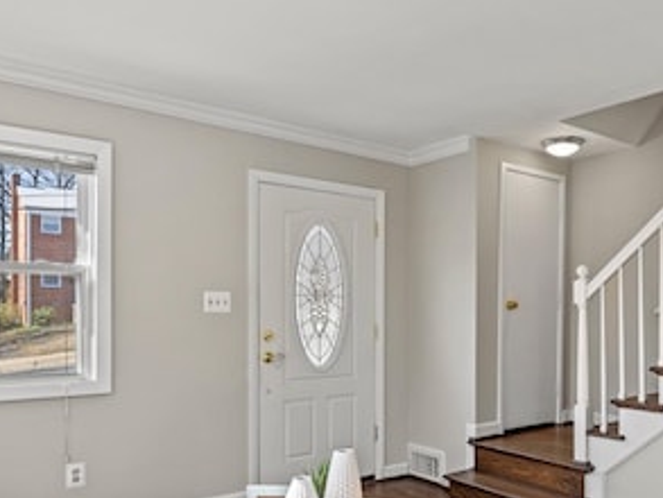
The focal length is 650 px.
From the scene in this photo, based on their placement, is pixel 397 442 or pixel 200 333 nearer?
pixel 200 333

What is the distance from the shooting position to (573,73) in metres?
3.27

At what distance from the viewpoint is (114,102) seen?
378cm

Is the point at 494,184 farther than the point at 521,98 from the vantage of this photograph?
Yes

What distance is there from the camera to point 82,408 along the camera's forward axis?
354 cm

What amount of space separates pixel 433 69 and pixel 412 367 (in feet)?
7.37

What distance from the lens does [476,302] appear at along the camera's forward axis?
4.25 metres

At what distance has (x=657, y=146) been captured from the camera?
4.37 metres

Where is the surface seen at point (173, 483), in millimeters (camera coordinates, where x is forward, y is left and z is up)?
(3756, 897, -1362)

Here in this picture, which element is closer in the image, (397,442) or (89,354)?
(89,354)

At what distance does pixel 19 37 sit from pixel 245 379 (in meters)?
2.08

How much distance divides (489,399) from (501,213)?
1287 millimetres

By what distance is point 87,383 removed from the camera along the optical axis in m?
3.56

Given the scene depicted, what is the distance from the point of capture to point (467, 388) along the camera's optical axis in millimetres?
4222

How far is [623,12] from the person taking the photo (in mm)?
2610

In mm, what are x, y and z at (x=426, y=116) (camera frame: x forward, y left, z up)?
(4033, -598, 783)

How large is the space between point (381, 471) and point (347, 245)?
1.64 meters

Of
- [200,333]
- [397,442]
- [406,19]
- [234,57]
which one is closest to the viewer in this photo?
[406,19]

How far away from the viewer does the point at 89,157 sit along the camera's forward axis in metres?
3.69

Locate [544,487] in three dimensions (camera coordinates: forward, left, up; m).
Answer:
(3.58, -1.26, -1.41)

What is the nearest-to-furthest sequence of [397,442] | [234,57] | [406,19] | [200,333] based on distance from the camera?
[406,19] → [234,57] → [200,333] → [397,442]

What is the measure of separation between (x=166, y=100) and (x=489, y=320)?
2.40 m

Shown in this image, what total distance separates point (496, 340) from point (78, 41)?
2.96 m
